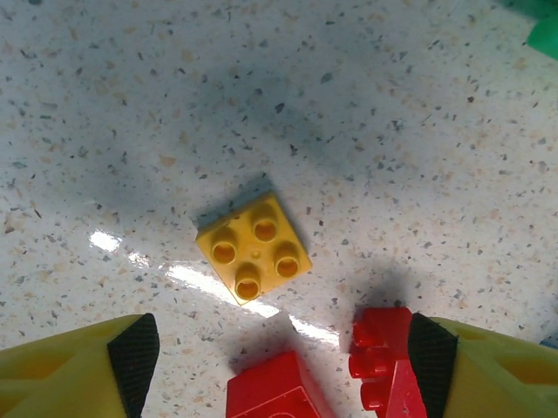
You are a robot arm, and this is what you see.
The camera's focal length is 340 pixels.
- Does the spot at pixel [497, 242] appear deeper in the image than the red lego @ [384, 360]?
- yes
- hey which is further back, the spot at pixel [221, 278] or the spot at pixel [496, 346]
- the spot at pixel [221, 278]
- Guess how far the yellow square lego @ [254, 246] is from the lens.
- 0.120 metres
